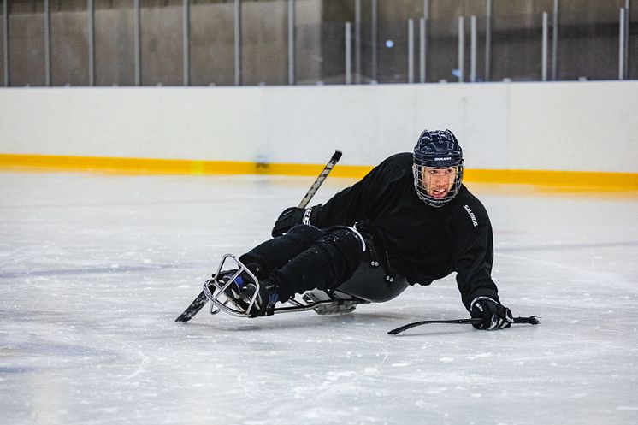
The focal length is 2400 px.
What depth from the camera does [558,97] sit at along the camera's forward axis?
77.8ft

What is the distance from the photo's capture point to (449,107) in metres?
25.0

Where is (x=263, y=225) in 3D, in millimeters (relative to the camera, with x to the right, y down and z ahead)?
(-358, 83, 15562)

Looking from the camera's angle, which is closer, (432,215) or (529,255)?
(432,215)

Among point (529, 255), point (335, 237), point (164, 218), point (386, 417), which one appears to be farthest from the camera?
point (164, 218)

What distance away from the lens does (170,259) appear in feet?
39.5

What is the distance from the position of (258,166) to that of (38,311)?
19.1 meters

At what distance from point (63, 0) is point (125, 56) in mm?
1602

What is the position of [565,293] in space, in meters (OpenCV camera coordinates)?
(1.01, 0.33, 9.80)

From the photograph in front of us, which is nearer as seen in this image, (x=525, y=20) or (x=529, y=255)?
(x=529, y=255)

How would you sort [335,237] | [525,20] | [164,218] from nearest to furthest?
1. [335,237]
2. [164,218]
3. [525,20]

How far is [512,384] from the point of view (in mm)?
6324

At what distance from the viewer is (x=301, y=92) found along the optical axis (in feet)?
90.6

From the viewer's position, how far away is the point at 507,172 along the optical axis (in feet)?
78.8

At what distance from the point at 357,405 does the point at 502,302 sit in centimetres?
366

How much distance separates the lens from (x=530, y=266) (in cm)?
1161

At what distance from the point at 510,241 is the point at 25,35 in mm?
20586

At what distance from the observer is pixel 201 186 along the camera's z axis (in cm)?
2323

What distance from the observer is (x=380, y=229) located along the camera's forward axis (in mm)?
8211

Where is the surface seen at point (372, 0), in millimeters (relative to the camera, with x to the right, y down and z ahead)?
(662, -2628, 29734)

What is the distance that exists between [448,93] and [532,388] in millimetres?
18921

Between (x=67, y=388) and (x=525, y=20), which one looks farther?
(x=525, y=20)

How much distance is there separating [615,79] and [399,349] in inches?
674
